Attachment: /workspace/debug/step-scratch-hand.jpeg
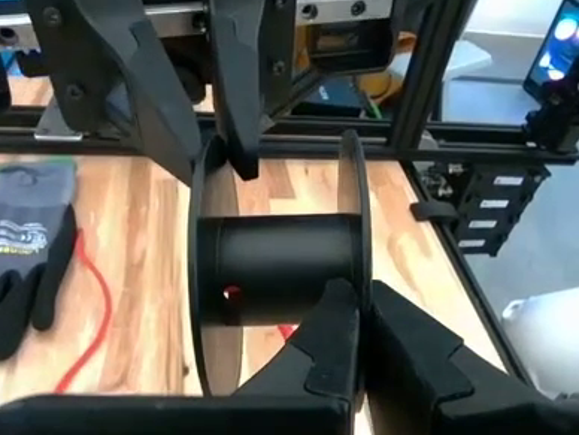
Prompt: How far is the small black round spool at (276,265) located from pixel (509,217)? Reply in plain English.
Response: Straight line: 706 millimetres.

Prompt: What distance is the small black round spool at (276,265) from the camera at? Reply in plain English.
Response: The camera is 115 millimetres from the small black round spool at (276,265).

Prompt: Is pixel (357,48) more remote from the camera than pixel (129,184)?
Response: No.

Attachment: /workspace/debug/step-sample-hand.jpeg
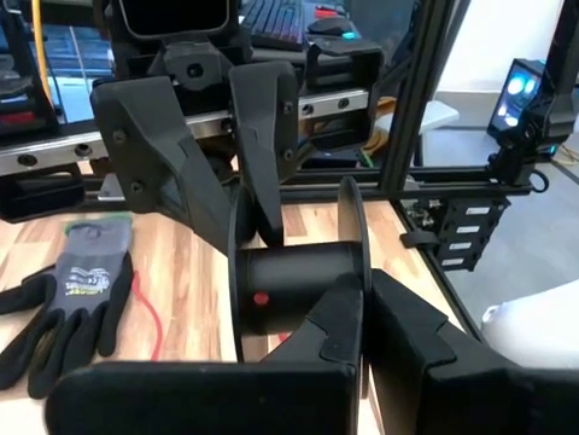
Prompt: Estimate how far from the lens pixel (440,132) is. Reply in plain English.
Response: Close to 2713 millimetres.

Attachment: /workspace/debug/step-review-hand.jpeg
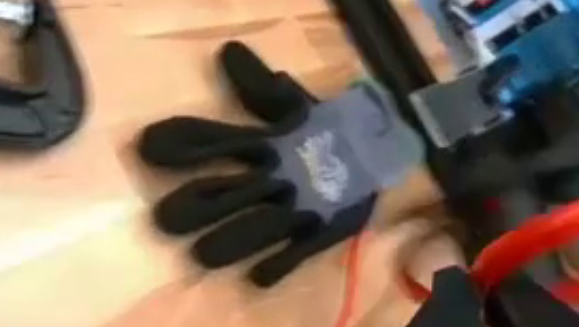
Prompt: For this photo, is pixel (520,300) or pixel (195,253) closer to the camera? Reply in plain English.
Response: Pixel (520,300), it seems.

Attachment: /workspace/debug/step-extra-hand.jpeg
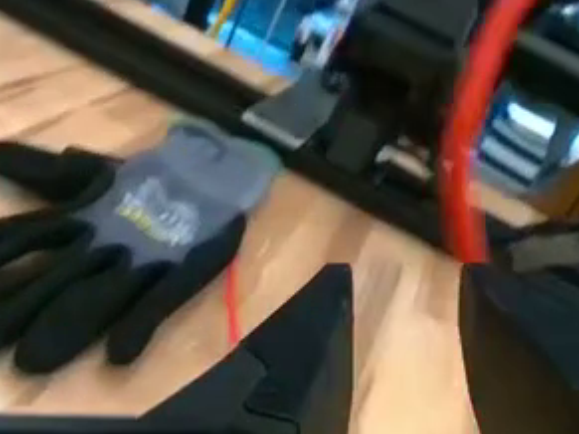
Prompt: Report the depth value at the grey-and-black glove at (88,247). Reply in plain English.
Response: I'd estimate 311 millimetres.

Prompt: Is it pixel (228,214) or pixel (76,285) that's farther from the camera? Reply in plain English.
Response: The more distant is pixel (228,214).

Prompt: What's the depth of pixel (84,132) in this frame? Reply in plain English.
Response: About 427 millimetres from the camera.

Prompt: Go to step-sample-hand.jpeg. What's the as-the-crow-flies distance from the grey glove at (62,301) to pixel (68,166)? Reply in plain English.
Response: That's roughly 315 millimetres.

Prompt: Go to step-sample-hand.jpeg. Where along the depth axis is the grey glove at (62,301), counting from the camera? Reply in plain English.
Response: 430 millimetres, roughly.

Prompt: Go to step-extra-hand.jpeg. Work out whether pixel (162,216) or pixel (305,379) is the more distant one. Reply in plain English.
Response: It would be pixel (162,216).

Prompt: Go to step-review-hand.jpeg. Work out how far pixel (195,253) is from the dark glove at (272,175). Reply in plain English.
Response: My estimate is 68 millimetres.

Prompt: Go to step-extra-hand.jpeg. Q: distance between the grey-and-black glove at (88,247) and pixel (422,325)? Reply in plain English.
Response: Around 203 millimetres, point to point.

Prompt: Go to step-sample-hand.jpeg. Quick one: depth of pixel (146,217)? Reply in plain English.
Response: Close to 577 millimetres.

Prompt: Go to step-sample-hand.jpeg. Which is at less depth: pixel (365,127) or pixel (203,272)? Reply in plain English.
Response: The nearer one is pixel (365,127).

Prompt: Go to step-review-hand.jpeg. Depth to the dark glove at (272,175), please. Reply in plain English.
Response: It's roughly 390 millimetres from the lens.

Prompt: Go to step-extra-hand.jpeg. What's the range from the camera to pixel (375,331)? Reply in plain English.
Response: Estimated at 375 millimetres.

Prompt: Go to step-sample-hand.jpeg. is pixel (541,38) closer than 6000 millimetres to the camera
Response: Yes.

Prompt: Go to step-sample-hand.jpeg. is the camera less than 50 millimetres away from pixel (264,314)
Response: No.

